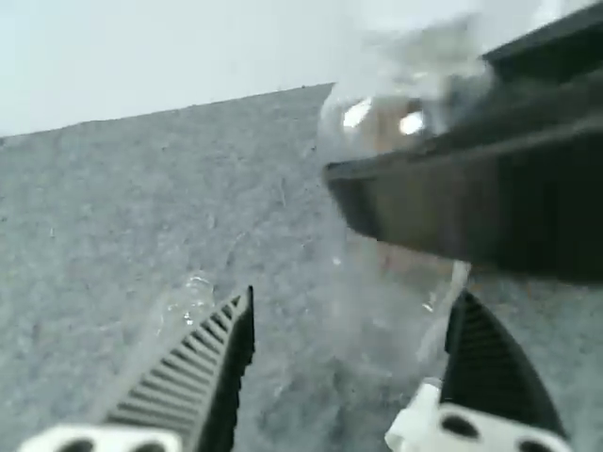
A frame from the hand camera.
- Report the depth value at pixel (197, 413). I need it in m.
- 0.078 meters
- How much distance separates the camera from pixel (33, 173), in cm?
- 44.2 centimeters
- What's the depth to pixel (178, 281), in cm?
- 33.1 centimeters
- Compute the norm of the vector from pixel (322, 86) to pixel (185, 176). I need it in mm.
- 231 millimeters
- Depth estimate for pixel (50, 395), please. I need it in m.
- 0.273 meters
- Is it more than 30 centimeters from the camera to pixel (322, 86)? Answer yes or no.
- yes
